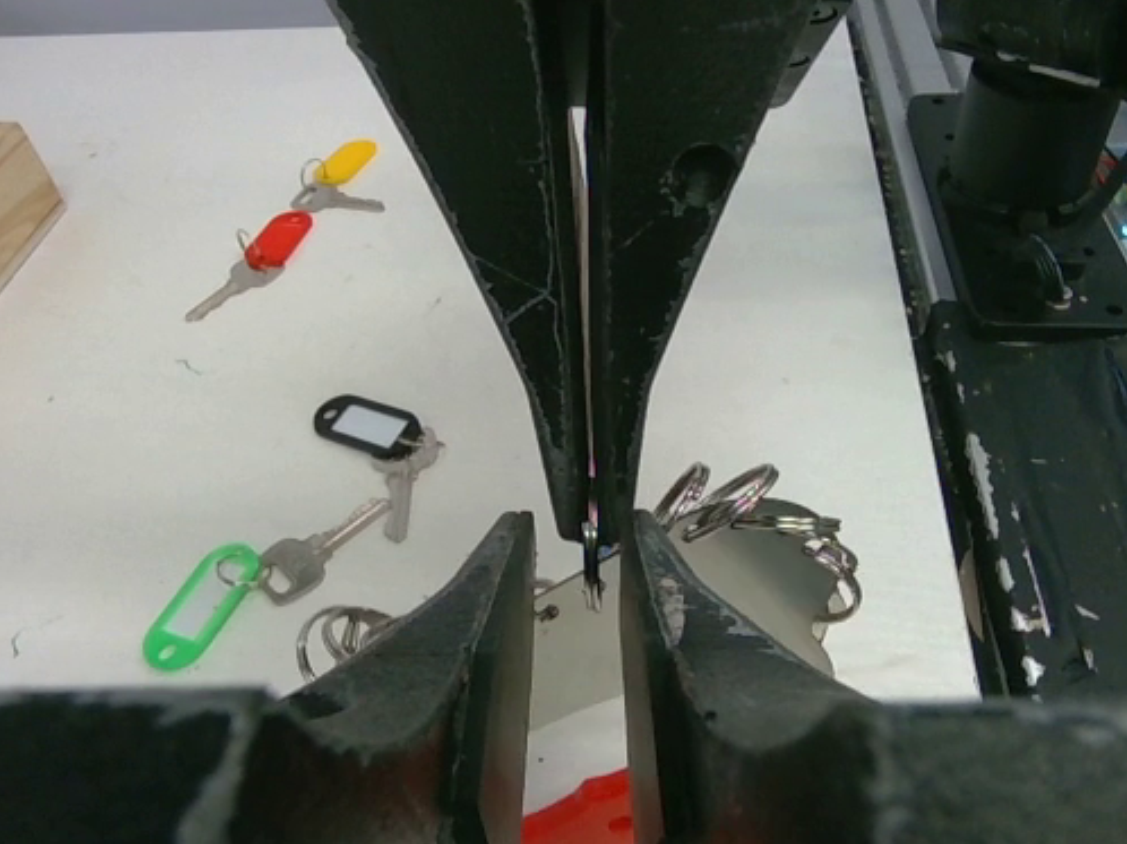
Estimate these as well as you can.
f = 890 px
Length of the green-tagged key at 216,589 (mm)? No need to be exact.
49
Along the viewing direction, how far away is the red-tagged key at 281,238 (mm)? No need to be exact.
442
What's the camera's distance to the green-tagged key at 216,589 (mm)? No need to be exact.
296
